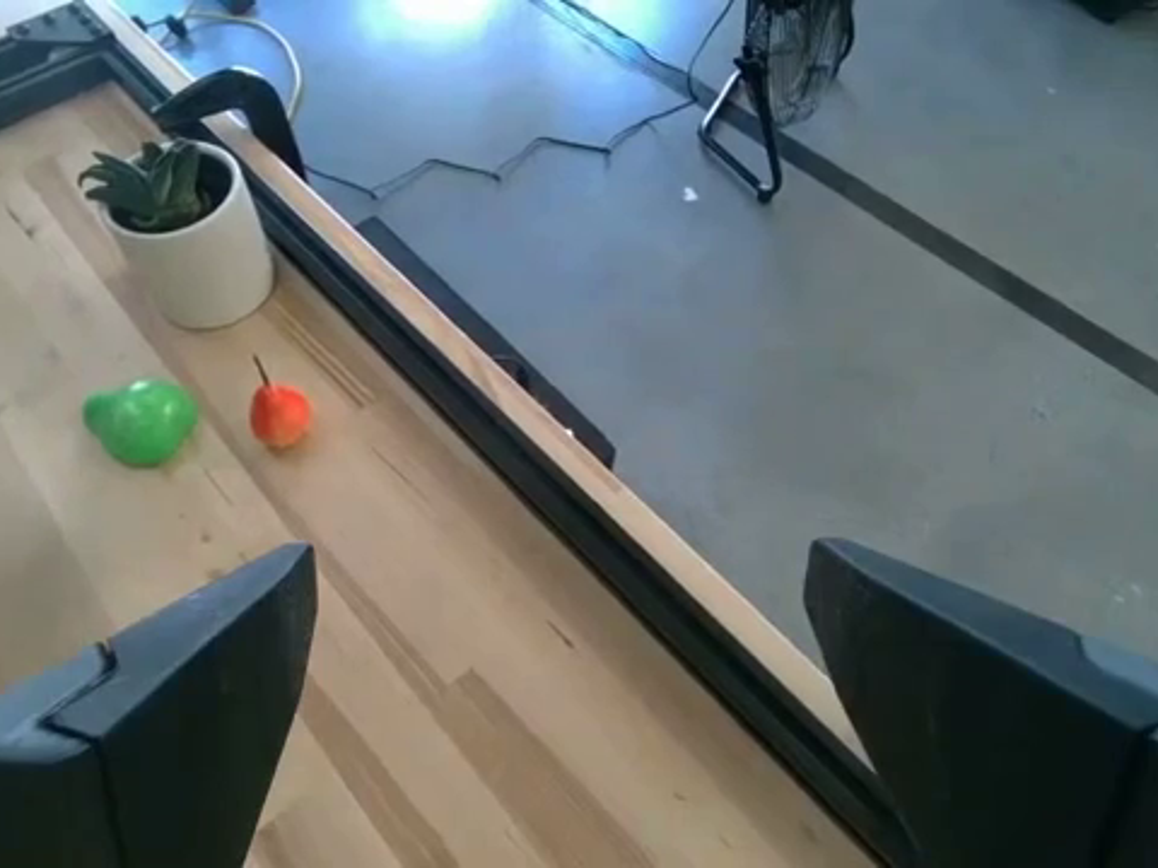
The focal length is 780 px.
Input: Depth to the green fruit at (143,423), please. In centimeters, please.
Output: The camera is 39.8 cm from the green fruit at (143,423).
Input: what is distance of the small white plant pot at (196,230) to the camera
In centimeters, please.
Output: 39.7 cm.
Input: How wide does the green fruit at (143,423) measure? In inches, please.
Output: I'd estimate 2.0 in.
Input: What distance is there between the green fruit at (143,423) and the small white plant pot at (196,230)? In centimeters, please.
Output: roughly 10.2 cm
